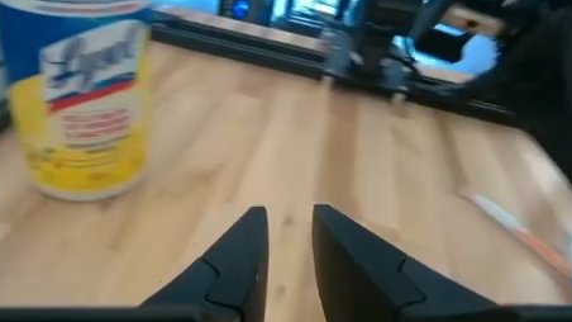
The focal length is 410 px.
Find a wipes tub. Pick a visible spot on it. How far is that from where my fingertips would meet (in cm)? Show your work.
Where the fingertips would meet: at (293, 221), depth ≈ 11.0 cm
Wipes tub: at (77, 70), depth ≈ 28.1 cm
Forward = object depth - fingertip depth = 28.1 - 11.0 = 17.1 cm
Right of the fingertips ≈ -13.2 cm
Down from the fingertips ≈ -7.4 cm
Straight-line distance = sqrt(forward^2 + right^2 + down^2) = sqrt(17.1^2 + (-13.2)^2 + (-7.4)^2) = 22.8 cm
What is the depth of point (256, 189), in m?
0.40
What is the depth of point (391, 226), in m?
0.38
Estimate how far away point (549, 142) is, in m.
0.19
